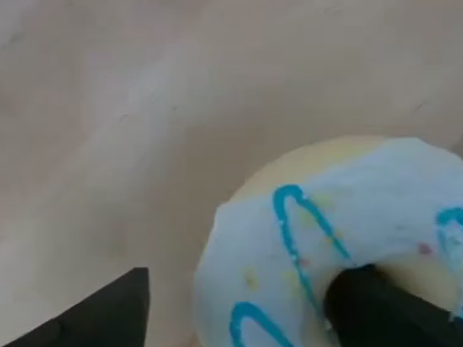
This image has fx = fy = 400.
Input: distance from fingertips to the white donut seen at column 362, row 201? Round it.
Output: around 4 cm
